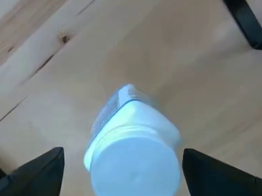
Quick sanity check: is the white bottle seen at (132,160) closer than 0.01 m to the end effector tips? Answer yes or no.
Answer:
No
